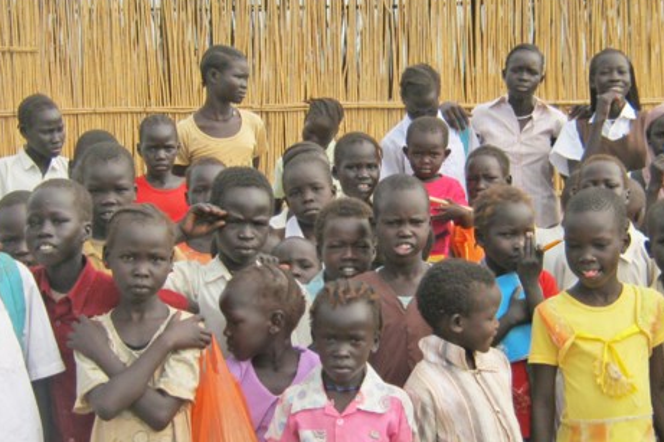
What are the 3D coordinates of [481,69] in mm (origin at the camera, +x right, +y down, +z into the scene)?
(1099, -1104, 7933)

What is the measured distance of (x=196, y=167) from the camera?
4.35m

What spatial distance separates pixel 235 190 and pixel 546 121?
216cm

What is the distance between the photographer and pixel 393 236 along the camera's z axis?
10.8 ft

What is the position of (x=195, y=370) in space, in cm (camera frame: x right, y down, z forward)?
(-37, 41, 294)

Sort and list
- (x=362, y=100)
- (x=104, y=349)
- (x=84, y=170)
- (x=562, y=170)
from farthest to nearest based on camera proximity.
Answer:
(x=362, y=100)
(x=562, y=170)
(x=84, y=170)
(x=104, y=349)

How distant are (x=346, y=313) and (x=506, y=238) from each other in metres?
0.77

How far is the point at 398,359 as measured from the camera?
10.5ft

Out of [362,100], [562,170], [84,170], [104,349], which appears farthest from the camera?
[362,100]

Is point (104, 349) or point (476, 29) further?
point (476, 29)

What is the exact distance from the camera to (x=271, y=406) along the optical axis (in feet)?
10.2

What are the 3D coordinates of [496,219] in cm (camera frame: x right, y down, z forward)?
(51, 0, 336)

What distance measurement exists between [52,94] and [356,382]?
18.8 ft

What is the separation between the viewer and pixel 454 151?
494 cm

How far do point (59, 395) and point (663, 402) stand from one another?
1820 millimetres

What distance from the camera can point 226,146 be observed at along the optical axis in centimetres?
503

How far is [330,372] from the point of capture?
2846mm

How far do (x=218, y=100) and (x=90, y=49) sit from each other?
3.18 meters

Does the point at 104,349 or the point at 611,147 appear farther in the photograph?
the point at 611,147

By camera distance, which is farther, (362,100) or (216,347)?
(362,100)

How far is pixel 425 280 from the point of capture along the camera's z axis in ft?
9.78

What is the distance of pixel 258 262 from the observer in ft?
10.5

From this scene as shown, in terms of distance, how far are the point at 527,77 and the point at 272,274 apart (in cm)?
239
